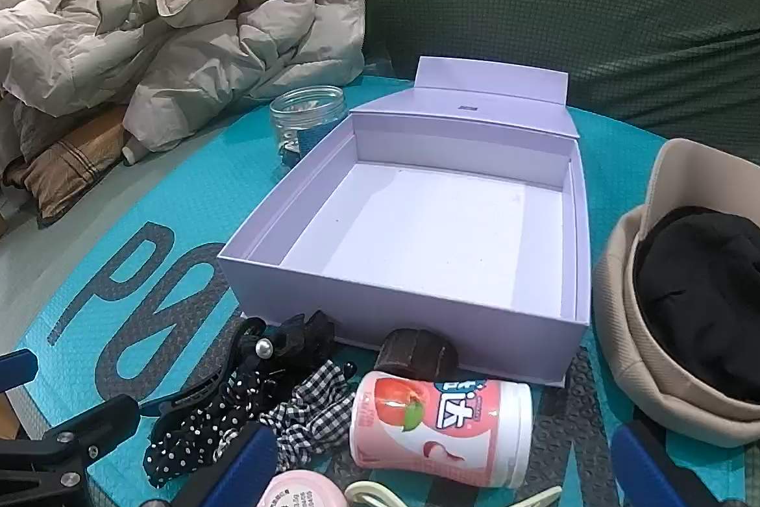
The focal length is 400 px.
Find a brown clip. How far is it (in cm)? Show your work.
Location: (418, 355)
Edges: (381, 345), (458, 364)
Apparent size = sqrt((458 - 381)^2 + (364 - 345)^2) = 79 px
Actual size: about 4.4 cm
Depth = focal length * actual size / apparent size = 400 * 4.4 / 79 = 22.3 cm
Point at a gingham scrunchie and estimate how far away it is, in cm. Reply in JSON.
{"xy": [311, 411], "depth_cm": 20.3}
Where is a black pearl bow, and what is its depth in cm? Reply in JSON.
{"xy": [278, 346], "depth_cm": 21.7}
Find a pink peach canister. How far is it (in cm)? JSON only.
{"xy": [446, 430], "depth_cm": 17.6}
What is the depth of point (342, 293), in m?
0.217
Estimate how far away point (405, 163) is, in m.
0.392
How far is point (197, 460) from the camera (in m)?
0.171
